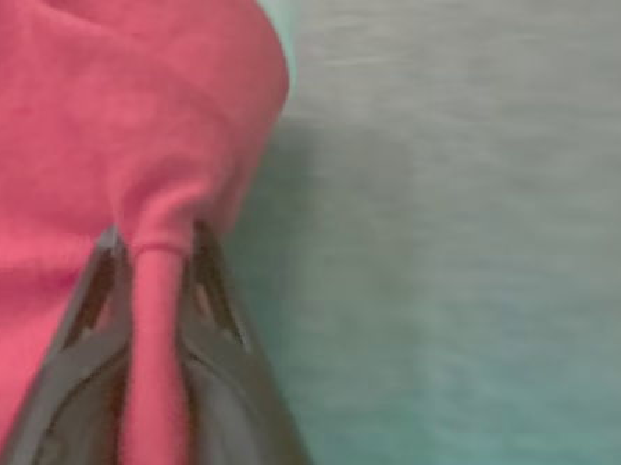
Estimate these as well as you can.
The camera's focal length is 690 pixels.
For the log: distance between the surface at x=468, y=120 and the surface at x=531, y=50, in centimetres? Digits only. 2.5
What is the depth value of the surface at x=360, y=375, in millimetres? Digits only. 121
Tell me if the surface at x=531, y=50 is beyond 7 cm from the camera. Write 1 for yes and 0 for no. 1
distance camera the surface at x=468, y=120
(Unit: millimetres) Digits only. 152
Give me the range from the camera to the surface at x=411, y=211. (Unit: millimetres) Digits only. 140
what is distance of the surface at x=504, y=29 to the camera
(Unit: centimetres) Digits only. 16.9
